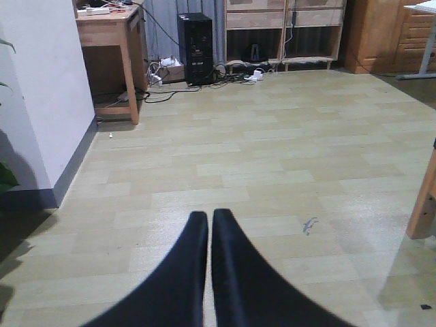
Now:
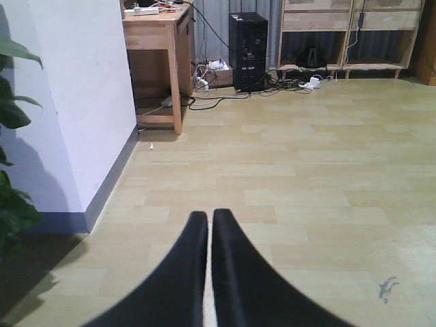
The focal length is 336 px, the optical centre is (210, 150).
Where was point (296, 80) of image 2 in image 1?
[241, 74]
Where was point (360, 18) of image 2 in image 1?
[293, 16]
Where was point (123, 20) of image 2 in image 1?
[76, 19]
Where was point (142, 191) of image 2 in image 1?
[104, 172]
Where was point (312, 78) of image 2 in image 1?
[255, 71]
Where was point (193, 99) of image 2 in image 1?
[148, 94]
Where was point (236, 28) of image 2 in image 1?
[183, 27]
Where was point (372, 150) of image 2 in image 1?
[304, 127]
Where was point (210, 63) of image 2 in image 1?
[162, 60]
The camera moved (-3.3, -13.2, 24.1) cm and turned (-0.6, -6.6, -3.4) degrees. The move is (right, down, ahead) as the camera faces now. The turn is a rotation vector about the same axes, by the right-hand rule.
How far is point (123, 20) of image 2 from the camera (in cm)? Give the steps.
In image 1: (76, 19)
Lens distortion: small
Corrected for the turn = (76, 19) rotated by (0.6, 6.6, 3.4) degrees = (126, 13)
Disparity in y = 13 - 20 = -7 px, too small to triangulate
Depth ≈ 189.6 cm
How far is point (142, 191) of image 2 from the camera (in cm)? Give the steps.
In image 1: (104, 172)
Lens distortion: small
Corrected for the turn = (104, 172) rotated by (0.6, 6.6, 3.4) degrees = (144, 163)
Disparity in y = 163 - 191 = -28 px
Pixels from centre = 163 - 150 = 13 px
Depth = (focal length · move down - pixels from centre · move ahead) / disparity = (336 · (-13.2) - 13 · 24.1) / (-28) = (-4435.2 - 313.3) / (-28) = -4748.5 / (-28) = 169.6 cm
